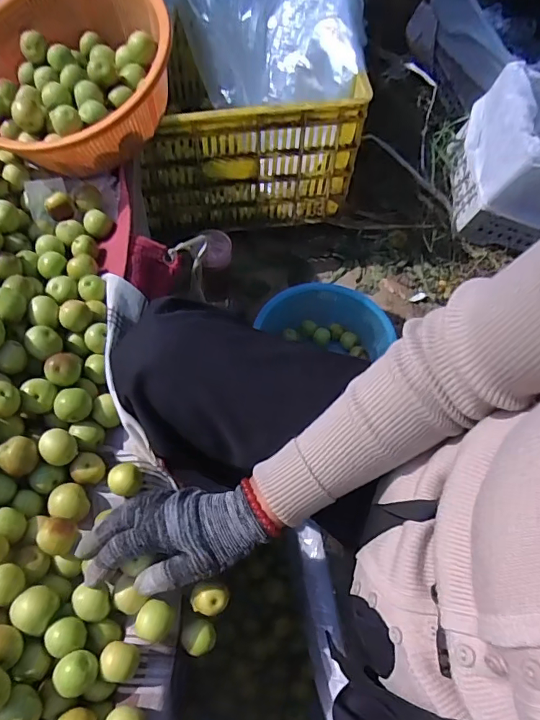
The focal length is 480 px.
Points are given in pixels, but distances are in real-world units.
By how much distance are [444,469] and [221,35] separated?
108.3cm

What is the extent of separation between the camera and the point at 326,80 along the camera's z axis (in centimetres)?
105.9

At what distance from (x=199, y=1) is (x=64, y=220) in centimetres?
75.3

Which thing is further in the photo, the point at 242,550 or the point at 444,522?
the point at 242,550

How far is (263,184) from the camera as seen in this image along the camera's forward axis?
1.072 metres

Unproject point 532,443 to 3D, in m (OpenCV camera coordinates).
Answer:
(0.118, 0.039, 0.217)

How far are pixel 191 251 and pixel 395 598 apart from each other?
503 millimetres

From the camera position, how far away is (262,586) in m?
0.682

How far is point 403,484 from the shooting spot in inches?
15.22

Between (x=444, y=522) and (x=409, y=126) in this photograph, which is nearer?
(x=444, y=522)

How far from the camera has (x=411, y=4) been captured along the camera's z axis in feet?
5.398

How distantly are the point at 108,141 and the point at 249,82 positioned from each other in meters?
0.622

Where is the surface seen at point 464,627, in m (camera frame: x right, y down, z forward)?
(0.110, 0.152, 0.258)

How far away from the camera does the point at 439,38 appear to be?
4.909 ft

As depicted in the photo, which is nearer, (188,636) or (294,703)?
(188,636)

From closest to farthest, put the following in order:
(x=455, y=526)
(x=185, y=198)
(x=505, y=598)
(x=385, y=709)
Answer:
(x=505, y=598) < (x=455, y=526) < (x=385, y=709) < (x=185, y=198)

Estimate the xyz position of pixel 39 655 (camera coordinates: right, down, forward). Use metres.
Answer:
(-0.187, 0.239, 0.358)

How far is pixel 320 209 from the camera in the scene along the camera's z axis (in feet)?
3.750

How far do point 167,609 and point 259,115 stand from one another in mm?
840

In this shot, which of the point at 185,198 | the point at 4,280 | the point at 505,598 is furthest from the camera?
the point at 185,198

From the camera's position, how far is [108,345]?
0.512 meters

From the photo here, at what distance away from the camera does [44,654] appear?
360mm

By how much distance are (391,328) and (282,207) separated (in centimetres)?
39.0
